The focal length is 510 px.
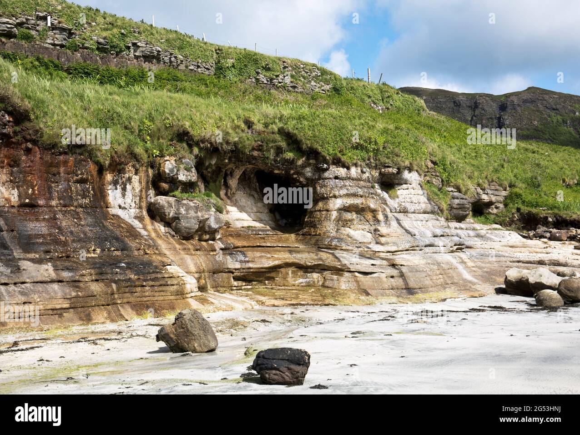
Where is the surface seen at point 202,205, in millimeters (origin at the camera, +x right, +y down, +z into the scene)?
(-2347, -311, 13545)

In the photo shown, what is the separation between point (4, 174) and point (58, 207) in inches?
49.0

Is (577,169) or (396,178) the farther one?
(577,169)

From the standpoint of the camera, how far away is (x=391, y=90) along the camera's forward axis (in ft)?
113

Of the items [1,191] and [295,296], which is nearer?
[1,191]

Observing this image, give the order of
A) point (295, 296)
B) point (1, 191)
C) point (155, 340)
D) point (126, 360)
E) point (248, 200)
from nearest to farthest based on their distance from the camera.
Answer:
point (126, 360)
point (155, 340)
point (1, 191)
point (295, 296)
point (248, 200)

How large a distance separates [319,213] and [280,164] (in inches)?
79.7

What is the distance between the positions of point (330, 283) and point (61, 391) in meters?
9.47

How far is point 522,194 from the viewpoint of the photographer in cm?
2481

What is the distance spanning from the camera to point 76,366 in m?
6.62

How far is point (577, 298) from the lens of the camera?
39.6 feet

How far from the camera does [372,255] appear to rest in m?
14.9

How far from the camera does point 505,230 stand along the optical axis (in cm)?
2107

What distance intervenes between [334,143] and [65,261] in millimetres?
9336

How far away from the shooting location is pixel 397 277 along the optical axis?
14.2 m

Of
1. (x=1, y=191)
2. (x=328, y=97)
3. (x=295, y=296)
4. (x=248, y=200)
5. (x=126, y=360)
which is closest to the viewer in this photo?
(x=126, y=360)

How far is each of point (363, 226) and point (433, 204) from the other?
4136 mm

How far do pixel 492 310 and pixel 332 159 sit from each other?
272 inches

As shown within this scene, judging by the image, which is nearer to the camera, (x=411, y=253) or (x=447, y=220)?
(x=411, y=253)

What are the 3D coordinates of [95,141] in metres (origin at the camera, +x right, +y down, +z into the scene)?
(-4.72, -1.84, 12.32)

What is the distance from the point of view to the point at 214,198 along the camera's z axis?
48.4 feet

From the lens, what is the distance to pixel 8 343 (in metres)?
7.86
